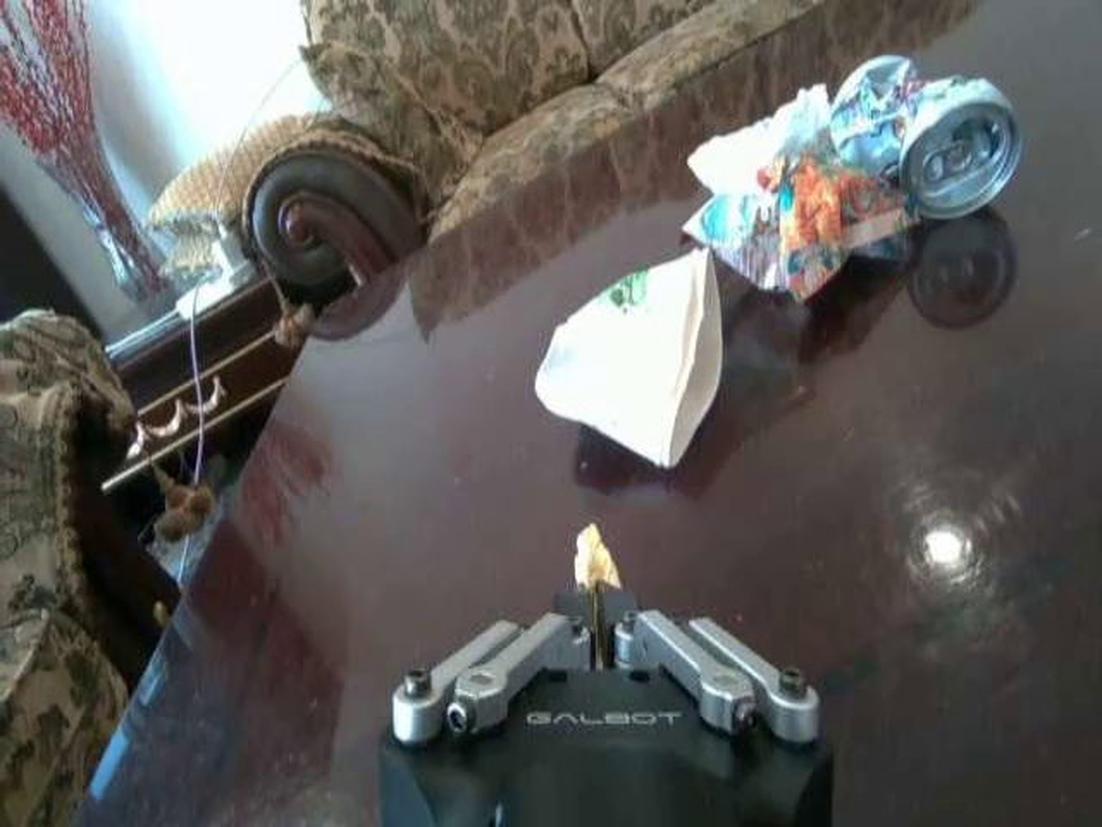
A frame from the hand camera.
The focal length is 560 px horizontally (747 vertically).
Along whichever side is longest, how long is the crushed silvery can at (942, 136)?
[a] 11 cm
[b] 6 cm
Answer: [a] 11 cm
